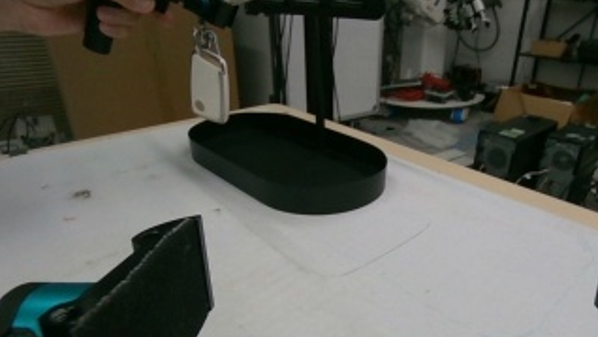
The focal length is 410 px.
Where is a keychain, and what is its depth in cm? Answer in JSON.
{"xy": [207, 64], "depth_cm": 38.6}
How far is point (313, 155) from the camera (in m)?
0.54
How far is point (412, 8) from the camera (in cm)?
282.7
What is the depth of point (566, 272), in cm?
33.2
